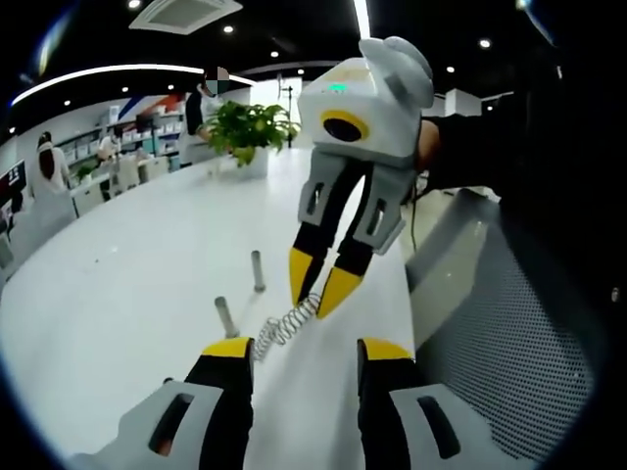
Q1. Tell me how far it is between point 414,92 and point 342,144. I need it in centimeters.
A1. ~6.2 centimeters

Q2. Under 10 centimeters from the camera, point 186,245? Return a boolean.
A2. False

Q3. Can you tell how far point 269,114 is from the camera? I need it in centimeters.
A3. ~61.8 centimeters

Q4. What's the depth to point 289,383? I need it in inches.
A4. ~6.2 inches

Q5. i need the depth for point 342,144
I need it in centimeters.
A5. ~13.0 centimeters

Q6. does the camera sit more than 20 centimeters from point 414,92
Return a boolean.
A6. False

